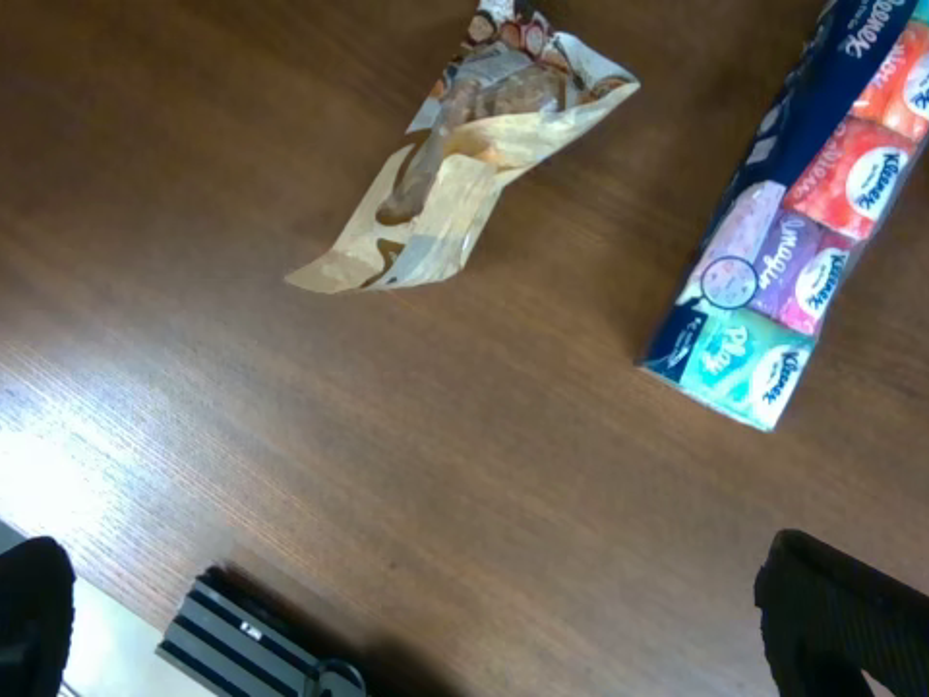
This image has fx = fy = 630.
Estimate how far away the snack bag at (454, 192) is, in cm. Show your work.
Physical span ~ 16.7 cm
Endpoints: (388, 287), (567, 34)
Apparent span = sqrt((567 - 388)**2 + (287 - 34)**2) = 310 px
Depth = focal length * physical span / apparent span = 630 * 16.7 / 310 = 33.9 cm
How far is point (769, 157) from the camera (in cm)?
32.5
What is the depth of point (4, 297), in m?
0.448
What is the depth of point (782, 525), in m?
0.374
